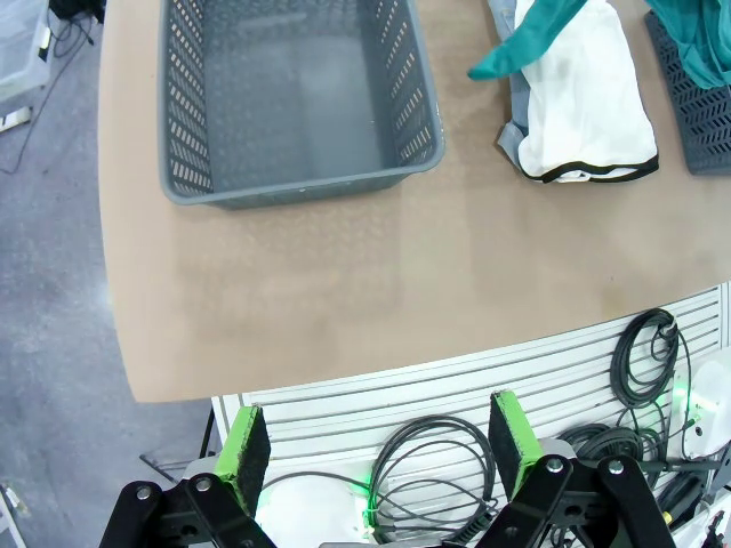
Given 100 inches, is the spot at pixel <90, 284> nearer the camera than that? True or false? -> True.
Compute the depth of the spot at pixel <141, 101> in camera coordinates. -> It's 16 inches away.
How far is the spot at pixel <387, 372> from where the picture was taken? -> 23 inches, roughly.
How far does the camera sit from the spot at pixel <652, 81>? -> Depth: 18 inches.
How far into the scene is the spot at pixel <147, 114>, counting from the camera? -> The depth is 16 inches.
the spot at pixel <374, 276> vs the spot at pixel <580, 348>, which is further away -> The spot at pixel <580, 348> sits farther back.
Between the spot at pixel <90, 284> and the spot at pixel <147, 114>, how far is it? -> Best guess: 44 inches.
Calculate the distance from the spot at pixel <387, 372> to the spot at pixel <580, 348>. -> ~13 inches
